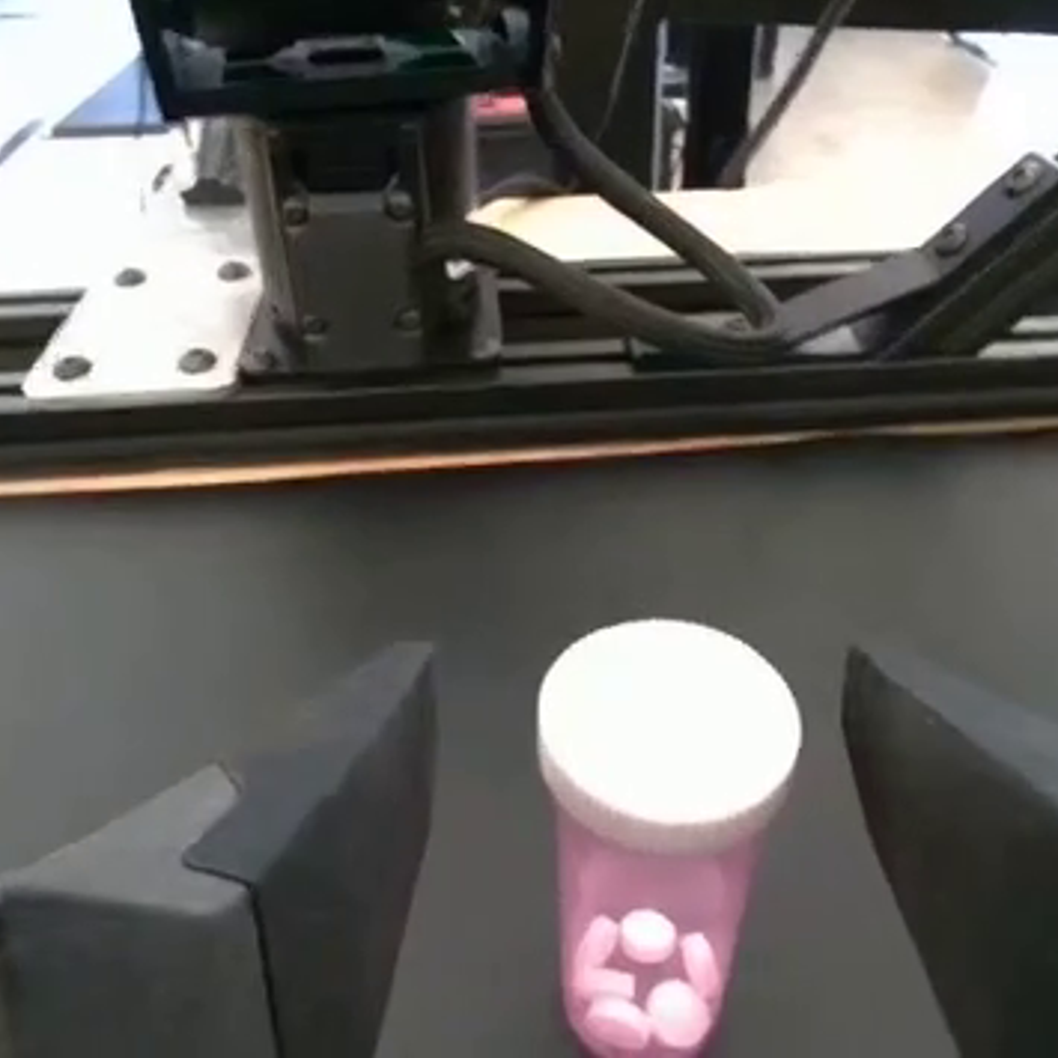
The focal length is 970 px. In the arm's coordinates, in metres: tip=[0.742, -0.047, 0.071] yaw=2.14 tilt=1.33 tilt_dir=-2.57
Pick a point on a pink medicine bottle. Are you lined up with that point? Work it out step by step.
Pink medicine bottle: at (666, 832)
Where the gripper would land if it went straight down: (633, 699)
Error right in the image ~ 0.001 m
Error up in the image ~ -0.022 m
Image right, in the arm's axes = (cos(yaw), sin(yaw)) = (cos(2.14), sin(2.14)) = (-0.539, 0.842)
Image up, in the arm's axes = (-sin(yaw), cos(yaw)) = (-0.842, -0.539)
Move = error right * image right + error up * image up = 0.001 * (-0.539, 0.842) + (-0.022) * (-0.842, -0.539) = (0.018, 0.013) m
New position = tip + move = (0.742, -0.047) + (0.018, 0.013) = (0.760, -0.034) m
Distance to move = sqrt(0.018**2 + 0.013**2) = 0.022 m
Lined up (within 0.02 m)? 0.022 >= 0.02, so no
